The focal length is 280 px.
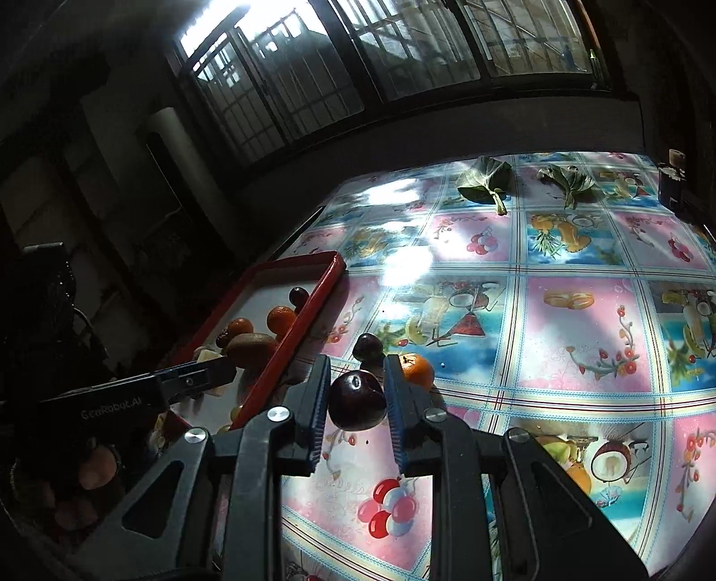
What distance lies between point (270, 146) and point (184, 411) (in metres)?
1.925

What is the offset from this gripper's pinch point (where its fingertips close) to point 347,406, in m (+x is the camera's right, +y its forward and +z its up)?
(-0.004, -0.025, -0.008)

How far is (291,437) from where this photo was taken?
2.86 inches

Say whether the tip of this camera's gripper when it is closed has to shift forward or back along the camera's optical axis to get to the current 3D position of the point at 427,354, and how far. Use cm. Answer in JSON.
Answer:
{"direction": "forward", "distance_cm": 9.8}

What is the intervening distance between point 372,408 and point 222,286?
57.43 inches

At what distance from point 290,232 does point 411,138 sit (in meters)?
0.934

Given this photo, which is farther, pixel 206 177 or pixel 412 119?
pixel 206 177

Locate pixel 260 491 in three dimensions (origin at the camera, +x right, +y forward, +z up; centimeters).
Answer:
(-2.1, 4.7, -4.3)

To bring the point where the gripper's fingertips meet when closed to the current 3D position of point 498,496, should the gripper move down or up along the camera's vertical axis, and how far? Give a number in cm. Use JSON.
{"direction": "down", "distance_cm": 1.9}

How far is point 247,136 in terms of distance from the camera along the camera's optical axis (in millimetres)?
1739

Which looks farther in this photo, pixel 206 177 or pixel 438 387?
pixel 206 177

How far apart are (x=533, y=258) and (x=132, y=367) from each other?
2.258 meters

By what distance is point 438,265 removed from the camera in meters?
0.309

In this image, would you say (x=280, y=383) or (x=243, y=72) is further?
(x=243, y=72)

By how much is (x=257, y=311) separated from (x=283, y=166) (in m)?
1.489

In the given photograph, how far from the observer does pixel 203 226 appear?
5.487ft

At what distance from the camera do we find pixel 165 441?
25.6 cm

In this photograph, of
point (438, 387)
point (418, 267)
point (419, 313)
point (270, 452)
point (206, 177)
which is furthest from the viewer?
point (206, 177)

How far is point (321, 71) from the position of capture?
1218mm

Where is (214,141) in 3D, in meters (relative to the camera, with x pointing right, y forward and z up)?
(-1.083, 1.687, 1.183)

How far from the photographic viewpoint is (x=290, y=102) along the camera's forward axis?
143.8cm

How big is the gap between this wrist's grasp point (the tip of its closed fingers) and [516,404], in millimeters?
124

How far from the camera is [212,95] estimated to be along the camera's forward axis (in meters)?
1.498

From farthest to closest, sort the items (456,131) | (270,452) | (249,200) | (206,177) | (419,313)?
(249,200) → (206,177) → (456,131) → (419,313) → (270,452)

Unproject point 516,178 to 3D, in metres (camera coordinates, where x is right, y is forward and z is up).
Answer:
(0.281, 0.388, 0.203)

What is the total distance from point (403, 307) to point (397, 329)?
30 millimetres

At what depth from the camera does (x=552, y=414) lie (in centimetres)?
13.9
